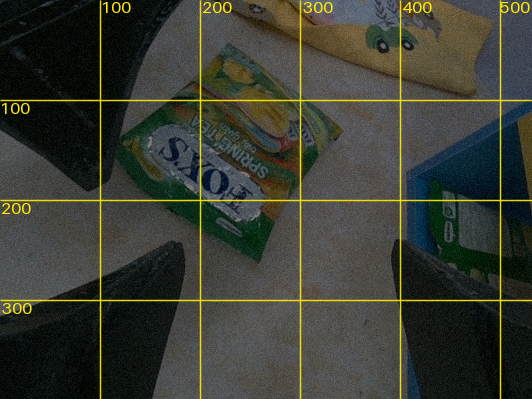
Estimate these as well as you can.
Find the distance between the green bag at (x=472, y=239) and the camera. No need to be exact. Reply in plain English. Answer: The camera sees the green bag at (x=472, y=239) at a depth of 14 inches.
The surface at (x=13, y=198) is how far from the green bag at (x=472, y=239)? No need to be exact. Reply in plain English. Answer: Going straight from the green bag at (x=472, y=239) to the surface at (x=13, y=198) covers 15 inches.
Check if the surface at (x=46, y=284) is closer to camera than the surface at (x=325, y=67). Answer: yes
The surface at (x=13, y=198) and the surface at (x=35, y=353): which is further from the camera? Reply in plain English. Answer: Between the surface at (x=13, y=198) and the surface at (x=35, y=353), the one lying at greater depth is the surface at (x=13, y=198).
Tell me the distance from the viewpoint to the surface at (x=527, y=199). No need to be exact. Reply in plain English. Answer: The surface at (x=527, y=199) lies at roughly 15 inches from the camera.
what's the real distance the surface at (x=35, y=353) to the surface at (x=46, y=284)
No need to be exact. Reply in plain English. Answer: The distance of the surface at (x=35, y=353) from the surface at (x=46, y=284) is about 8 inches.
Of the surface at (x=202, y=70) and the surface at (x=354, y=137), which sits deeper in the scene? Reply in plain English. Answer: From the camera's viewpoint, the farther of the surface at (x=202, y=70) and the surface at (x=354, y=137) is the surface at (x=354, y=137).
